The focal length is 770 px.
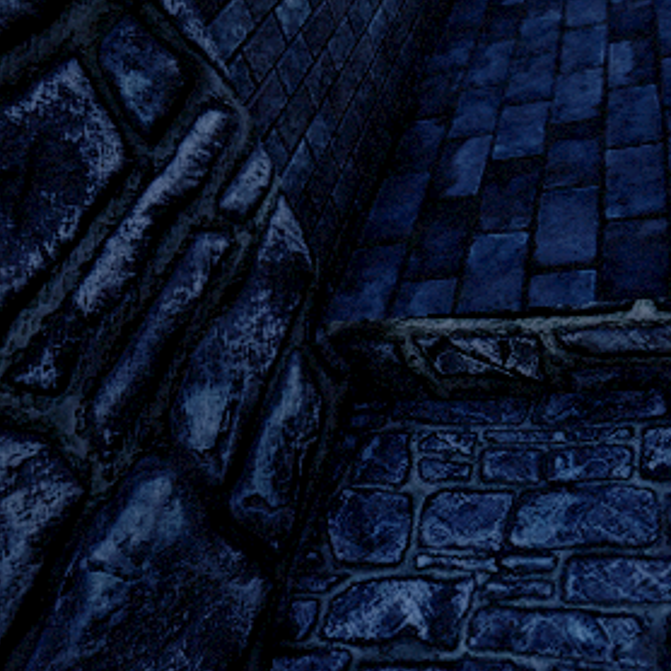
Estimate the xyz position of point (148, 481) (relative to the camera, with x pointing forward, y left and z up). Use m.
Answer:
(2.13, 0.46, -0.36)

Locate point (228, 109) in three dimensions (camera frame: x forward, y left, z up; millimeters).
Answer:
(2519, 332, 740)

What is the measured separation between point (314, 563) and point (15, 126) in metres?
1.77

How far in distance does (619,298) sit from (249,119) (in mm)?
1423

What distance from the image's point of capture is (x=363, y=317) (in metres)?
2.96

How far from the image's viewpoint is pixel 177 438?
7.36ft

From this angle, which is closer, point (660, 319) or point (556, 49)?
point (660, 319)

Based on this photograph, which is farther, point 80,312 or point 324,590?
point 324,590

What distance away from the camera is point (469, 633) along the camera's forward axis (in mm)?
2454

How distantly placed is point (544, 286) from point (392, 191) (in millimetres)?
1061

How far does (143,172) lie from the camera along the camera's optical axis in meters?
2.15

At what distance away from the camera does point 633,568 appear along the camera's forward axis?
93.4 inches

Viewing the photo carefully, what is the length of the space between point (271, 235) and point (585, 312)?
1127mm

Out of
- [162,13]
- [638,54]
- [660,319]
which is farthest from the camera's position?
[638,54]

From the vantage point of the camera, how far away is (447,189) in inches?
135

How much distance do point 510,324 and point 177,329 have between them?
3.85ft

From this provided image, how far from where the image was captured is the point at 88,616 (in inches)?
76.4

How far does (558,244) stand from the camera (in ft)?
9.41

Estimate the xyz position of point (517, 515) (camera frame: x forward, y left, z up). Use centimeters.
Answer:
(266, -64, -61)

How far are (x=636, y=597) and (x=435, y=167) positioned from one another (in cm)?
210

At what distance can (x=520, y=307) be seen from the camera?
2.72 meters

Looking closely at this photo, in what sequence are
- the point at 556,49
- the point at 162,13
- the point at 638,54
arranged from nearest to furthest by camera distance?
the point at 162,13 → the point at 638,54 → the point at 556,49
